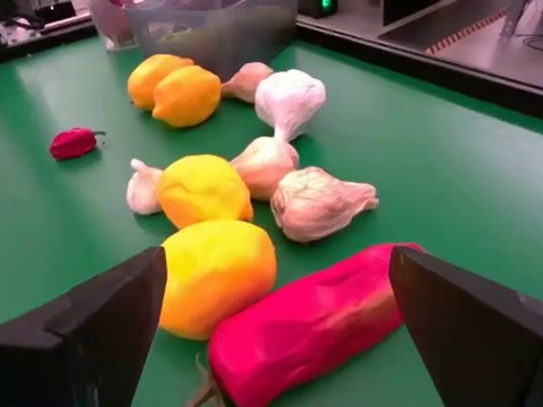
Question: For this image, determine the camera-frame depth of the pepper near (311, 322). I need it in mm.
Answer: 159

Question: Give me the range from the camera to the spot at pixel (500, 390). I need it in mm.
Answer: 73

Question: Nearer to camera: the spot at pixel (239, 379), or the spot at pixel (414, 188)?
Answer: spot at pixel (239, 379)

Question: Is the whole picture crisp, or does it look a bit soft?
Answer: It looks a bit soft, with little fine detail and very saturated colours.

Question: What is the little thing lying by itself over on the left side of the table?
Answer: It looks like a small dark red pepper with a stem.

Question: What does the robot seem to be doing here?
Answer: Picking up or sorting produce

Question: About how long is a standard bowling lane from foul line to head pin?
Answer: About 18 metres (60 feet)

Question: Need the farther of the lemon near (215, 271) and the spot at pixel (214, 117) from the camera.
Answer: spot at pixel (214, 117)

